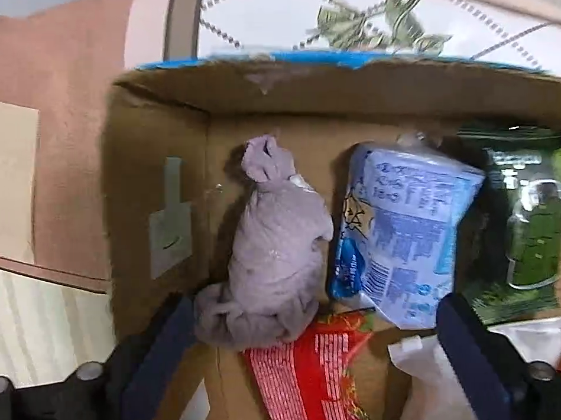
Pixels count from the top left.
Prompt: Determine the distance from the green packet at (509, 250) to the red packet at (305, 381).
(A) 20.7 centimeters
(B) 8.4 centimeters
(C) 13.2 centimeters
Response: (C)

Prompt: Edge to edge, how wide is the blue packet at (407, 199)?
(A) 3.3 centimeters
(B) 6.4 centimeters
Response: (B)

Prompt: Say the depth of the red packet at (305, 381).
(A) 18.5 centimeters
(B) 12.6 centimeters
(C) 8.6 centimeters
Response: (A)

